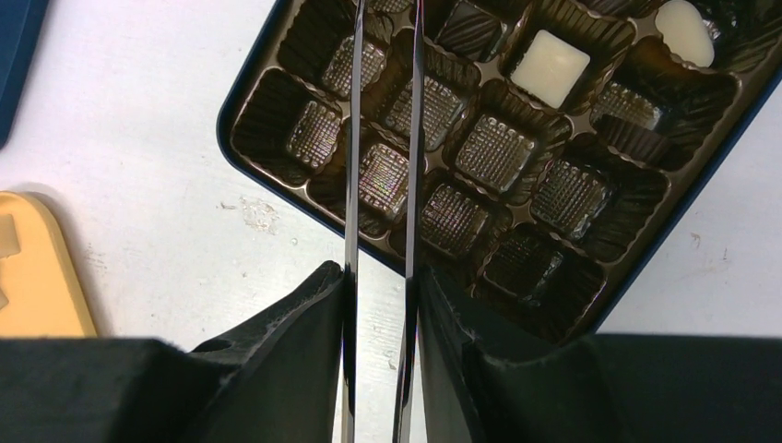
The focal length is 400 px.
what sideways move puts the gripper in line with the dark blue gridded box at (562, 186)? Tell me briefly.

Just about 0.093 metres right.

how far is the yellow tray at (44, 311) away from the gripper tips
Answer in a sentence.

The yellow tray is 0.261 metres away.

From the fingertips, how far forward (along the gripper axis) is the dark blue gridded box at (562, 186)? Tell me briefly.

About 0.062 metres, forward only.

